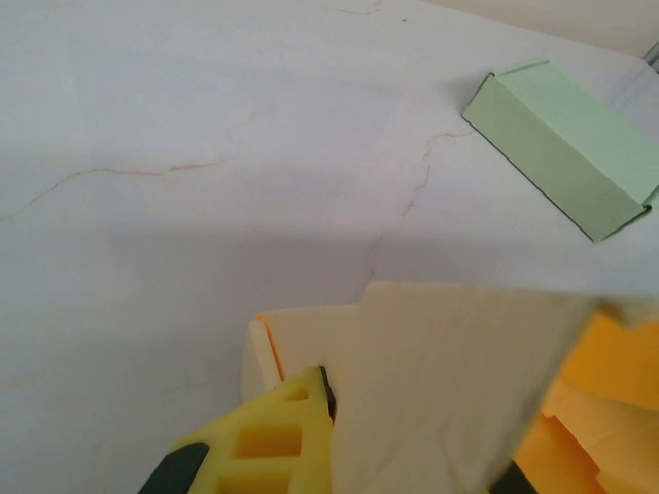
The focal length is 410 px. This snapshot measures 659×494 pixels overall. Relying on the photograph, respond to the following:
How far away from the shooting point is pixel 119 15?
0.277 metres

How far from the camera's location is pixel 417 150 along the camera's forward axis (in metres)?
0.297

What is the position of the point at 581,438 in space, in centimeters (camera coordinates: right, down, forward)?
(11.4, 8.7, 18.2)

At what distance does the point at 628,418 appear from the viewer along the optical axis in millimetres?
185

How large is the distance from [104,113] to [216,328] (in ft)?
0.468

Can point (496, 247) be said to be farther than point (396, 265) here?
Yes

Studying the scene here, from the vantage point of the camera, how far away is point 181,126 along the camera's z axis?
0.781 feet

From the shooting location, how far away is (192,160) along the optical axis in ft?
0.742

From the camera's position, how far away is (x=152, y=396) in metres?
0.155

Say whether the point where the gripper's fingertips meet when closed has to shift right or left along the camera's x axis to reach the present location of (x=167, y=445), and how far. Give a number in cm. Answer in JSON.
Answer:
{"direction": "left", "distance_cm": 6.2}

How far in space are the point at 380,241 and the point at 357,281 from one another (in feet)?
0.110

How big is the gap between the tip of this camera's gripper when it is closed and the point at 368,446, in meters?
0.033

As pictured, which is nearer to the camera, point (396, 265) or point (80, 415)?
point (80, 415)

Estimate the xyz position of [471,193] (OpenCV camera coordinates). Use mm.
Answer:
(101, -37, 288)

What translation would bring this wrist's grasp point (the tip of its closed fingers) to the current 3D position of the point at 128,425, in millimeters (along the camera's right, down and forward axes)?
(-76, 31, 54)

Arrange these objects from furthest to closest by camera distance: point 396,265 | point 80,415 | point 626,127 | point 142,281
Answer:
point 626,127
point 396,265
point 142,281
point 80,415

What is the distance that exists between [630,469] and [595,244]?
177mm

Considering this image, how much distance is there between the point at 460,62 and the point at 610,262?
0.772 feet

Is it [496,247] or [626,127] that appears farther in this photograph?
[626,127]

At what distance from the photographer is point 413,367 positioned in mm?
64

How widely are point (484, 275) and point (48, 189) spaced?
23.9 cm

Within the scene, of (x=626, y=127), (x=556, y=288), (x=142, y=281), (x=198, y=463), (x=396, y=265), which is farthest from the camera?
(x=626, y=127)

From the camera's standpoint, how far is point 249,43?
30.6cm

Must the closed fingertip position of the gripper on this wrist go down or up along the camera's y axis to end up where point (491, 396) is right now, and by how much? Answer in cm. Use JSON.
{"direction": "up", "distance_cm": 1.6}

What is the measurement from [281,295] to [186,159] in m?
0.096

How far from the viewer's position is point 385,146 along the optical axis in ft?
0.943

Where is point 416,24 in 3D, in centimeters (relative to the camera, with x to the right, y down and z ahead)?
(9.0, -23.2, 41.9)
